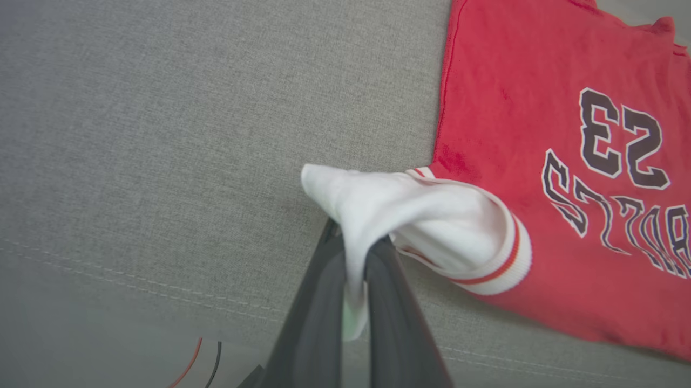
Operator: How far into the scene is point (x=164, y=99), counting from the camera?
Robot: 16.2cm from the camera.
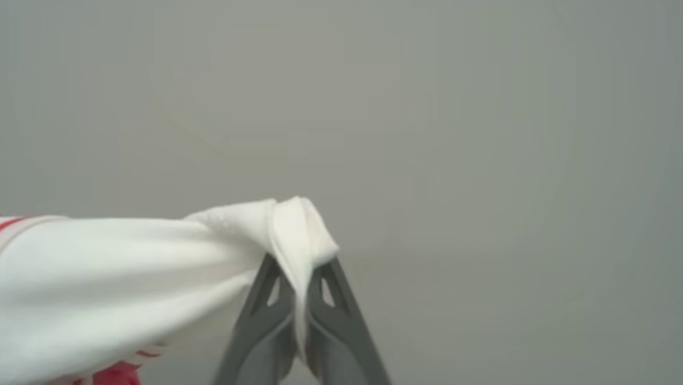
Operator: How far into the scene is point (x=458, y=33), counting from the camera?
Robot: 33.6cm from the camera.
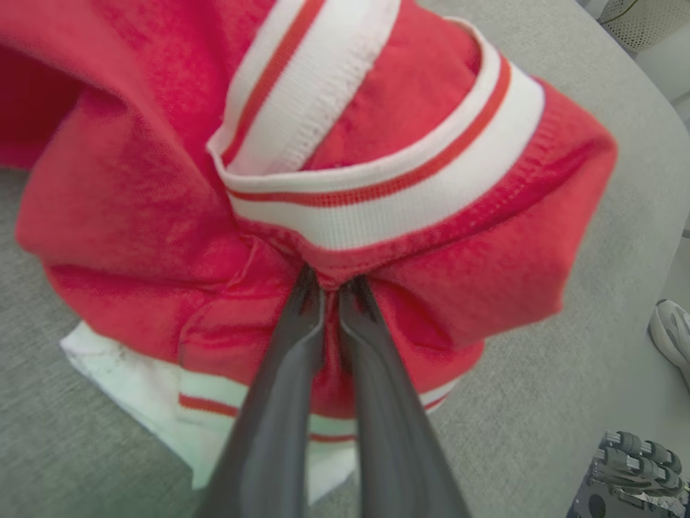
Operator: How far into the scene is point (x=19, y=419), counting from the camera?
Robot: 8.1cm from the camera.
